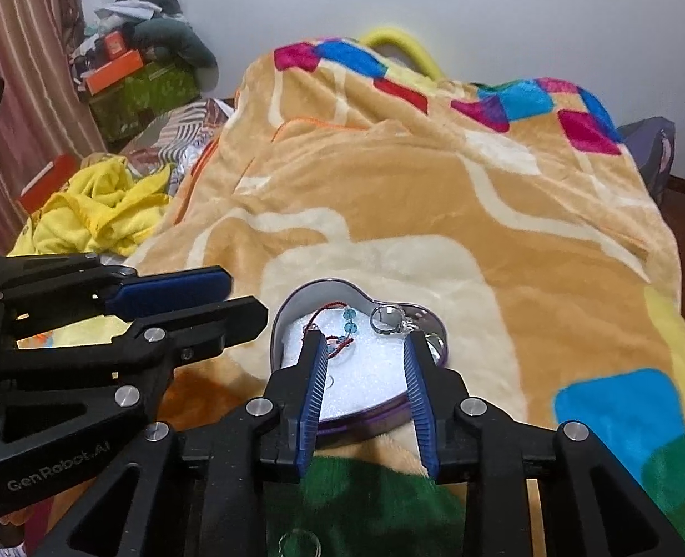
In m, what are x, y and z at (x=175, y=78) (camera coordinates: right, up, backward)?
(-0.846, 0.971, -1.344)

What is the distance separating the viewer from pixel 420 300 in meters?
0.229

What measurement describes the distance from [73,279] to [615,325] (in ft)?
0.994

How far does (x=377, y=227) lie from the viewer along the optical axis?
26.7cm

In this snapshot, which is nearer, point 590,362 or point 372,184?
point 590,362

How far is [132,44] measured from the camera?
105.1cm

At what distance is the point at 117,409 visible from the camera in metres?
0.065

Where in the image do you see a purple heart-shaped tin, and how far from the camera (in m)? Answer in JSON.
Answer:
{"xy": [361, 416], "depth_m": 0.153}

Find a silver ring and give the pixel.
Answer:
[387, 320]

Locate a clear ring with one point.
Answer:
(299,548)

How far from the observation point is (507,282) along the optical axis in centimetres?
22.3

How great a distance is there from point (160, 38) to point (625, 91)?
2.029 meters

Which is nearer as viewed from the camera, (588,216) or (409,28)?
(588,216)

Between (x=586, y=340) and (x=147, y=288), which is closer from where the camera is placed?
(x=147, y=288)

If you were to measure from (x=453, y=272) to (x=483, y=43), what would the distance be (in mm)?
1249

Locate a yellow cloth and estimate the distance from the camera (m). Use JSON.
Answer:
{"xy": [93, 207], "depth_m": 0.500}

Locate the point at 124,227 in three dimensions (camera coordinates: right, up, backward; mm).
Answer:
(-357, 77, -475)

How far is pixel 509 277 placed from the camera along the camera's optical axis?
225 mm

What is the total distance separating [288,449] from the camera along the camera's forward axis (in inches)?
2.74

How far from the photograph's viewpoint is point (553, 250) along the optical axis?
232 millimetres

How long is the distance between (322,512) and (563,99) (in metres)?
0.699
